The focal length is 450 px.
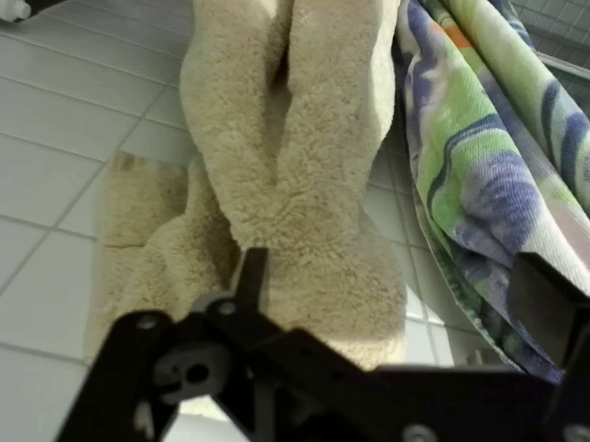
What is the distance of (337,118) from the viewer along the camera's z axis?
0.626ft

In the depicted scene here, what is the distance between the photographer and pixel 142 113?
369 mm

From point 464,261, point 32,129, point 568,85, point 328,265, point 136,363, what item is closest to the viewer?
point 136,363

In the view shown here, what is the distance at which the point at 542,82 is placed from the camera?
29.5 centimetres

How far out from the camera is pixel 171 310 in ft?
0.632

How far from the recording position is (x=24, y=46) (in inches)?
15.59

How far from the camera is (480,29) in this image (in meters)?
0.391

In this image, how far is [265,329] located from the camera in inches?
4.13

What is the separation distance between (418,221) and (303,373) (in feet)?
0.879

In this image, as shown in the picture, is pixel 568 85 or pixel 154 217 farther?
pixel 568 85

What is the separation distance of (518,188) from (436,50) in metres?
0.202

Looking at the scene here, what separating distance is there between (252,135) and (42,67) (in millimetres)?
282

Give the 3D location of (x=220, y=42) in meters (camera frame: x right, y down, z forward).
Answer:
(-0.038, -0.092, 0.233)

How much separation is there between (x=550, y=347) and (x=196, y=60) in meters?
0.209

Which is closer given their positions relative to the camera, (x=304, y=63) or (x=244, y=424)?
(x=244, y=424)

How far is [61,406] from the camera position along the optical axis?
180mm

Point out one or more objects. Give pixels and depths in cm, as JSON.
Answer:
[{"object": "patterned towel", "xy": [480, 160], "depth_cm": 26.8}]

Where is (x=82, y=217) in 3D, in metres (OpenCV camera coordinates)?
(-0.121, -0.002, 0.262)
